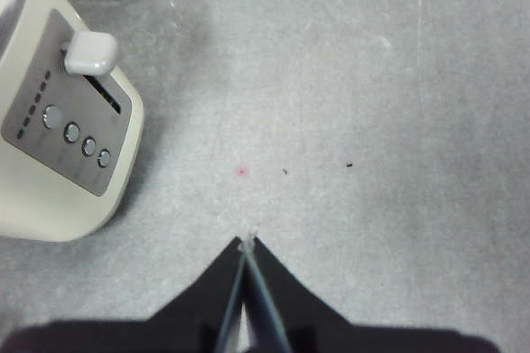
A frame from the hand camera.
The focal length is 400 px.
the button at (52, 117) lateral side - Left
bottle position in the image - Bottle not visible
